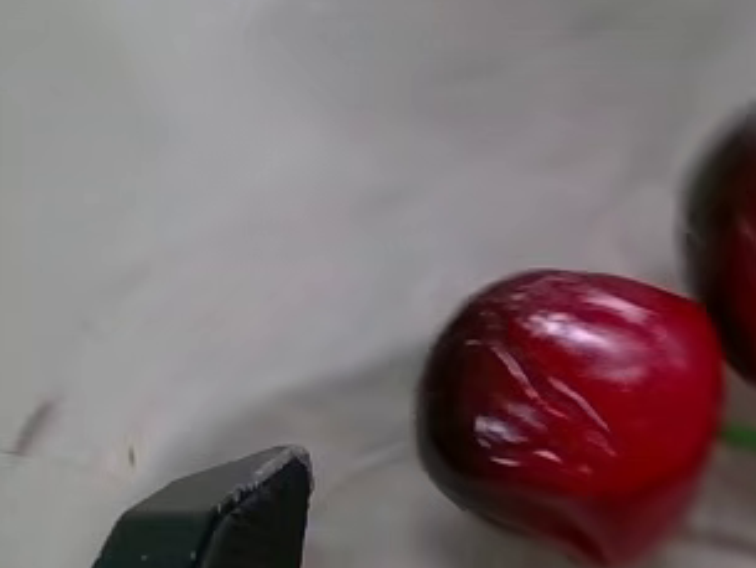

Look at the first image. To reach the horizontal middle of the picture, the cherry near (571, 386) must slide left.
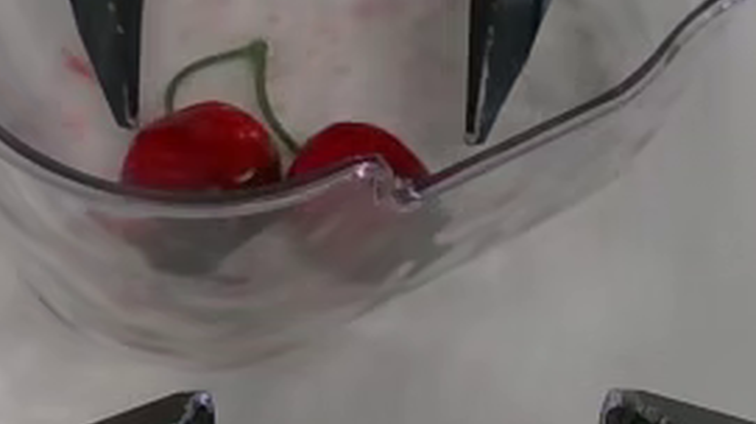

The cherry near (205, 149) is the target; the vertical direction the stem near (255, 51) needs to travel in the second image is down.
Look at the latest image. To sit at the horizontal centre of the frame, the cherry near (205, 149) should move right.
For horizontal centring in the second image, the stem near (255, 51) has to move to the right.
